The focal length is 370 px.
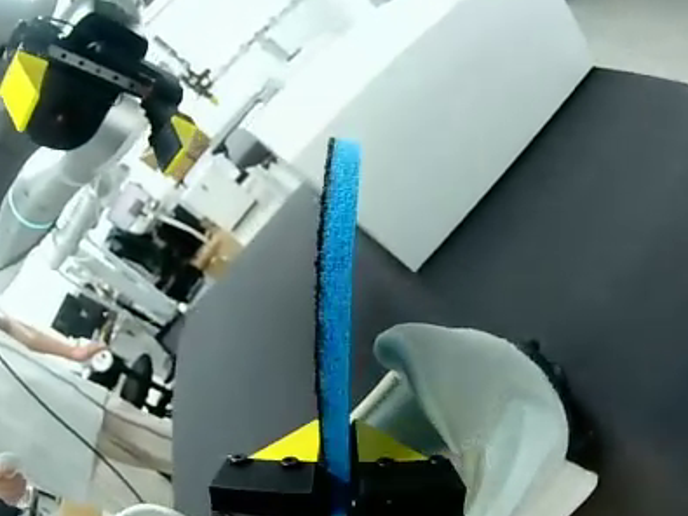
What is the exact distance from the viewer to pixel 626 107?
23.3 centimetres

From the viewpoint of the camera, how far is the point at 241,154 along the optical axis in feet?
4.929

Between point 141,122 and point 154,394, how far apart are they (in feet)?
7.339

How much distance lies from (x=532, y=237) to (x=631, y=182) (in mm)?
90

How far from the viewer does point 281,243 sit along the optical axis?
55.4 centimetres

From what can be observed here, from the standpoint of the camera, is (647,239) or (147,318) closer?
(647,239)

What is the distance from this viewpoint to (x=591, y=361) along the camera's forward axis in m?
0.163

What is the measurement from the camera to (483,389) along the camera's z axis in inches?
4.21

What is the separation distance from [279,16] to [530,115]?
13.530 ft

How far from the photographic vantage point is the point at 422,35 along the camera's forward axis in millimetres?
223

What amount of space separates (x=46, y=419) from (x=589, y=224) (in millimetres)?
1029

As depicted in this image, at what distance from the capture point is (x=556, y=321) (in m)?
0.193

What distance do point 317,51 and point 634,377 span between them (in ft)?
5.158

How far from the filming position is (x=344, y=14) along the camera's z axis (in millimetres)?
3632

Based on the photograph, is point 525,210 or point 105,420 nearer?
point 525,210

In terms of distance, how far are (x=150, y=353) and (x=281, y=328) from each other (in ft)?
7.141

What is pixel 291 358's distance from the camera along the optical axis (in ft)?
1.176

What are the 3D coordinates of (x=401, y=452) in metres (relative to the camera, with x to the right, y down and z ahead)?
(0.016, 0.052, 0.088)

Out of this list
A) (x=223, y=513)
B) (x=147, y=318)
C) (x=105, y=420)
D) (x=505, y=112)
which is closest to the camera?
(x=223, y=513)

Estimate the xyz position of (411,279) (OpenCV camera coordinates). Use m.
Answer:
(0.057, 0.018, 0.306)

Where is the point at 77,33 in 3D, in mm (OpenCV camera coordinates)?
(-178, -158, 167)

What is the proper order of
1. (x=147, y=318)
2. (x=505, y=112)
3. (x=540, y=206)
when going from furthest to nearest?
(x=147, y=318), (x=505, y=112), (x=540, y=206)

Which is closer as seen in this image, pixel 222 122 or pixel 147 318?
pixel 147 318
